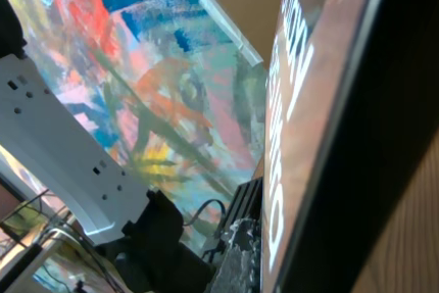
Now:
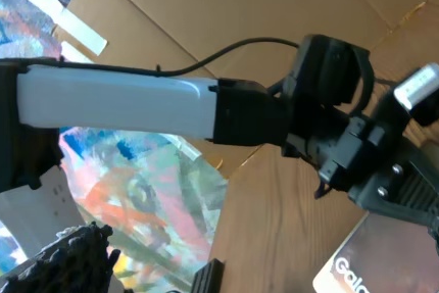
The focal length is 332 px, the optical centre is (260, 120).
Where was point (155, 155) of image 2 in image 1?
[213, 52]
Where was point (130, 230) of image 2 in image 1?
[175, 123]
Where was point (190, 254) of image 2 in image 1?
[230, 160]
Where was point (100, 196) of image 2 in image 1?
[151, 84]
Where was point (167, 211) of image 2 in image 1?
[215, 114]
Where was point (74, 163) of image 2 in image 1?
[129, 44]
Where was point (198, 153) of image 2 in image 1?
[259, 59]
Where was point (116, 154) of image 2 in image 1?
[173, 43]
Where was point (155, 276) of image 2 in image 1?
[193, 171]
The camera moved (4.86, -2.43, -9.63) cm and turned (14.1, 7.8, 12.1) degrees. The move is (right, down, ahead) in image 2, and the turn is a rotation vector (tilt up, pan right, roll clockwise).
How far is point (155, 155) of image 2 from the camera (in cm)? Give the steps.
In image 1: (213, 52)
Lens distortion: small
Without the rotation = (213, 52) rotated by (-14.1, -7.8, -12.1) degrees = (162, 150)
Shift in x = 162 - 155 = 7 px, too small to triangulate
Depth by eye ~ 98.9 cm
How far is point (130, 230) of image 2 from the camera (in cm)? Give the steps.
In image 1: (175, 123)
Lens distortion: small
Without the rotation = (175, 123) rotated by (-14.1, -7.8, -12.1) degrees = (132, 233)
Shift in y = 233 - 230 = 3 px, too small to triangulate
Depth by eye ~ 111.3 cm
